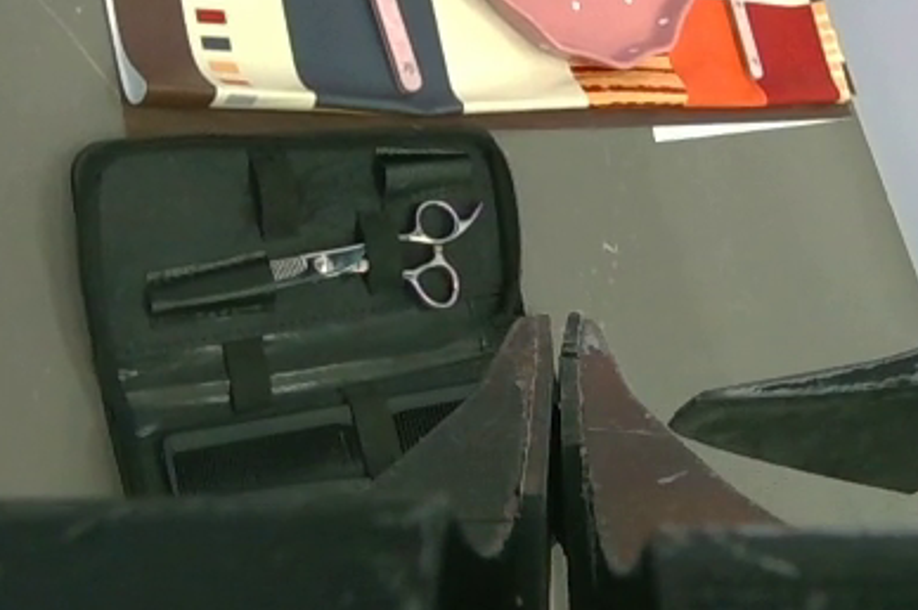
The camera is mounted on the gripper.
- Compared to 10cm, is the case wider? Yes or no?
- Yes.
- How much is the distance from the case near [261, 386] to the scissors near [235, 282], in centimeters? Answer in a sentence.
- From the case near [261, 386] to the scissors near [235, 282] it is 5cm.
